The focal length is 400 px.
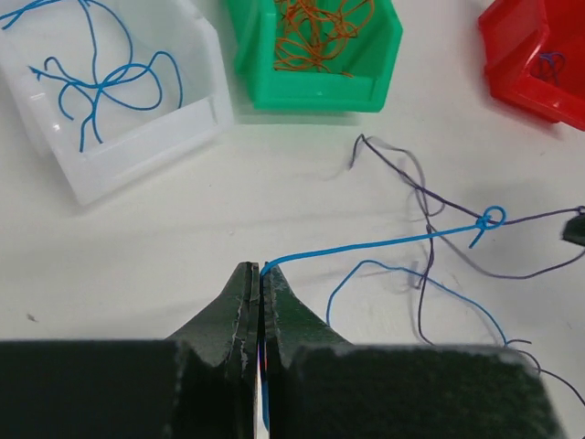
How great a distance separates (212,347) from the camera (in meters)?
0.07

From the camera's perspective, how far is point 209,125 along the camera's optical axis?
274 mm

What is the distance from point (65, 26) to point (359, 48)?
243 mm

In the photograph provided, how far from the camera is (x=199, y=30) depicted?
0.24 m

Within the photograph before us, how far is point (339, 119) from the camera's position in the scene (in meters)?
0.37

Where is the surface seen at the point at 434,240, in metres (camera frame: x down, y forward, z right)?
(0.018, 0.356, 0.124)

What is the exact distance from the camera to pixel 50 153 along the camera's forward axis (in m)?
0.26

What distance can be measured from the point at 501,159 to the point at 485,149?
0.068 ft

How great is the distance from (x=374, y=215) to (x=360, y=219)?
14mm

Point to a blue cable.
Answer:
(367, 244)

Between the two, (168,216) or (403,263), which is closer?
(168,216)

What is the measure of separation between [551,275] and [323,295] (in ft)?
0.81

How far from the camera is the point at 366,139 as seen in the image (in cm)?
37.4

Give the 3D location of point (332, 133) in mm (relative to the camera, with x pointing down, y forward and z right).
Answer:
(-77, 361, 35)

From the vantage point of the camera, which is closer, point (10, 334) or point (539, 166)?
point (10, 334)

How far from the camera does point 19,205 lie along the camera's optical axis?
23.8 centimetres

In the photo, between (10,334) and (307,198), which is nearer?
(10,334)

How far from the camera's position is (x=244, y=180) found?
0.31m
